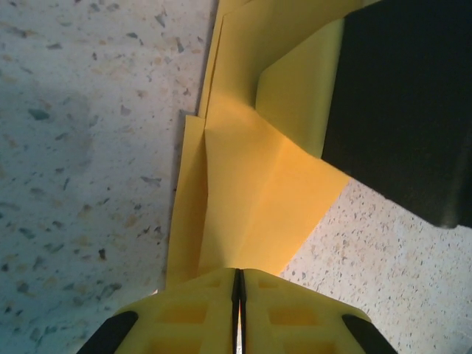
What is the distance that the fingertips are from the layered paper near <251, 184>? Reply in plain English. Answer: Straight-line range from the fingertips to the layered paper near <251, 184>: 3.6 cm.
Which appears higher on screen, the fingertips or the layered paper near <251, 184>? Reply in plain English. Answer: In the camera image, the layered paper near <251, 184> appears higher than the fingertips.
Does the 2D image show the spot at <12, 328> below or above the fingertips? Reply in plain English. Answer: The spot at <12, 328> appears below the fingertips in the 2D image.
